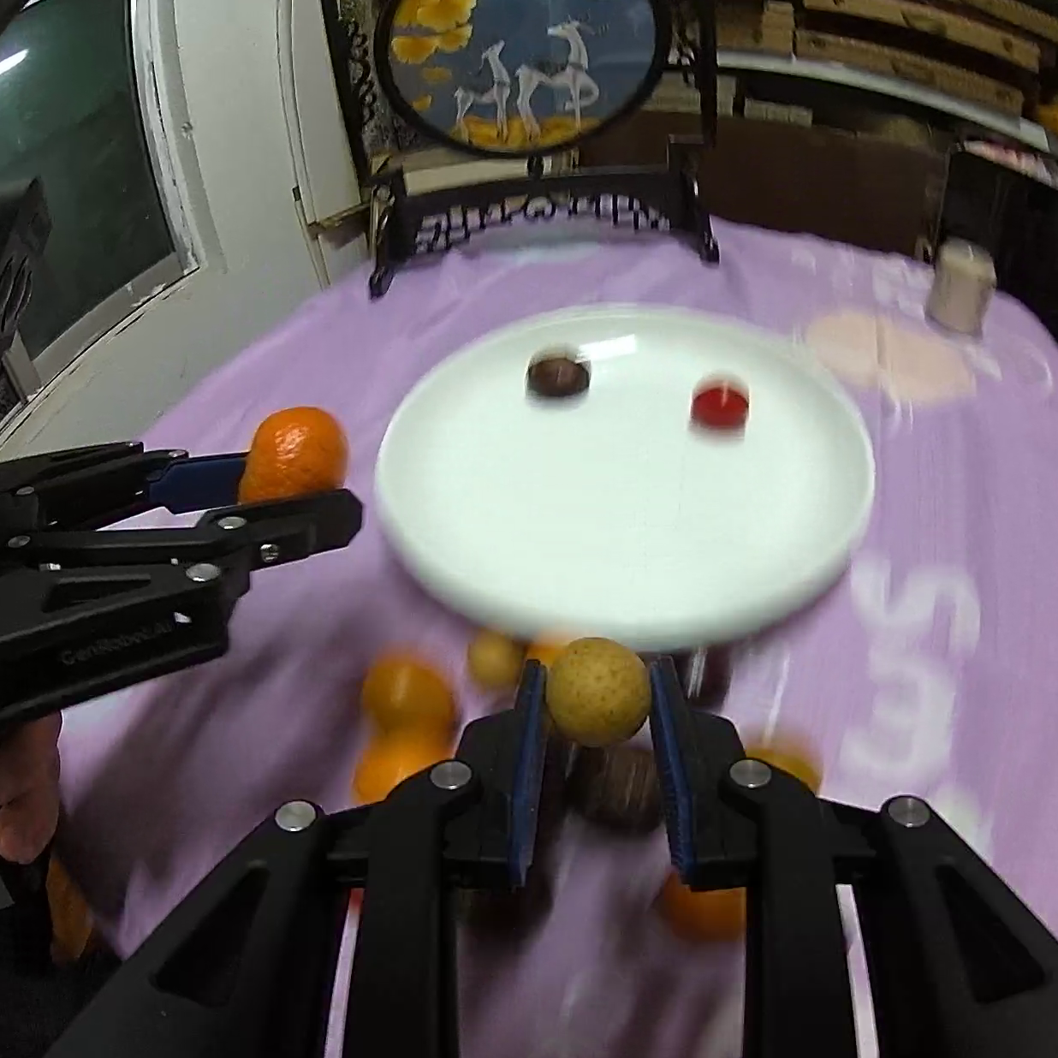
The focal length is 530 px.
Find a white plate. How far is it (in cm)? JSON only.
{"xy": [592, 514], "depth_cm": 25.9}
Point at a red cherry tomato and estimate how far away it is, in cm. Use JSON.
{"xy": [721, 401], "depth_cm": 28.0}
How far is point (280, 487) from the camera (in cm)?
13.3
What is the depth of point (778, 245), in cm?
55.6
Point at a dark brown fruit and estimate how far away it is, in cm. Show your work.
Position in the image: (555, 375)
Edge pixels: (526, 375), (589, 375)
Size in pixels = 589 − 526 = 63 px
Physical size ≈ 3.9 cm
Distance from the camera = focal length × physical size ÷ size in pixels = 530 × 3.9 ÷ 63 = 32.8 cm
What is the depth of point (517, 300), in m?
0.451
